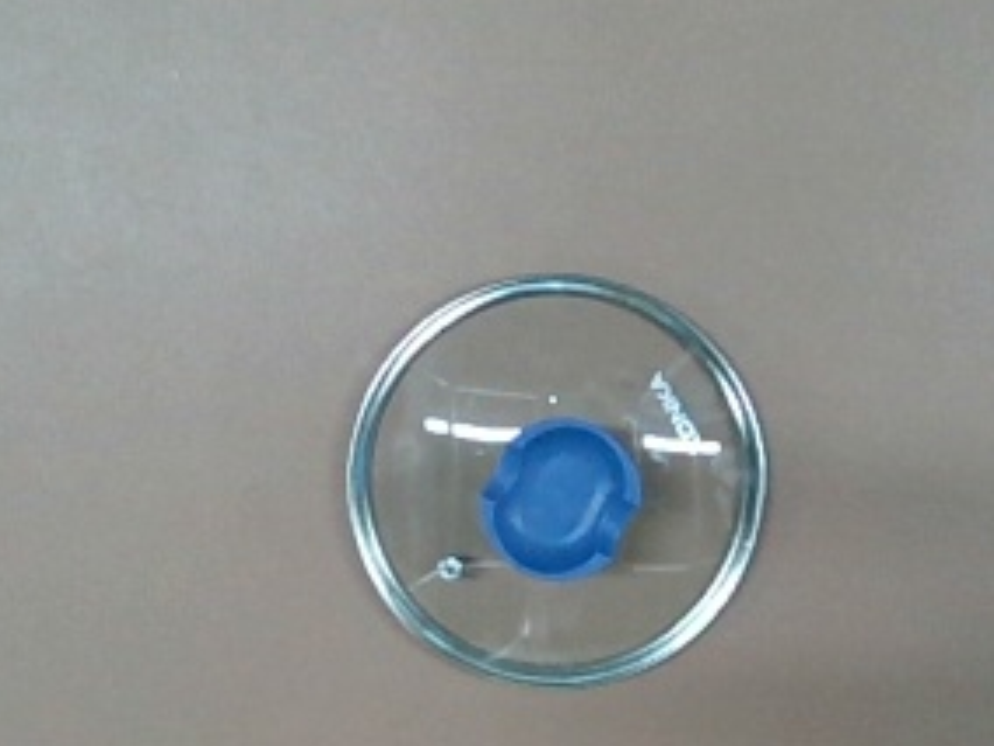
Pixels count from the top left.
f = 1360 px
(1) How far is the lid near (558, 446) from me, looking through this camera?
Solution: 20.2 inches
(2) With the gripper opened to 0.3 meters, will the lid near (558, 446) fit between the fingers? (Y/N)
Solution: Y
